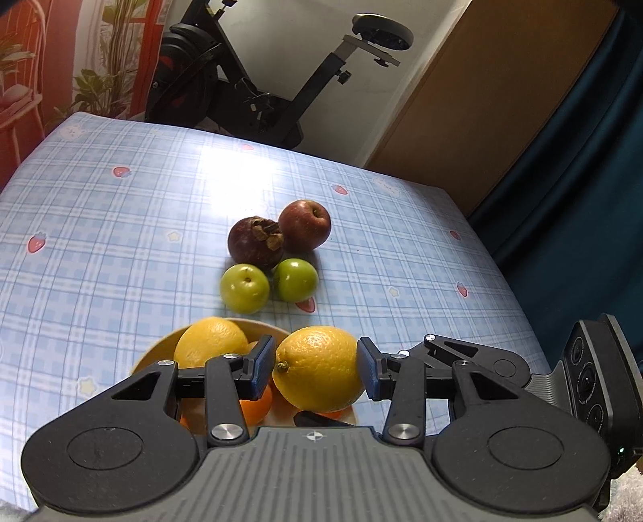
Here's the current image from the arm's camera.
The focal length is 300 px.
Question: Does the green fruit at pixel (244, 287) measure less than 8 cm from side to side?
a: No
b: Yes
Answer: b: Yes

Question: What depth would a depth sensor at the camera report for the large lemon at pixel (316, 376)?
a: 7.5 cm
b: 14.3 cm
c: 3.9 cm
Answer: b: 14.3 cm

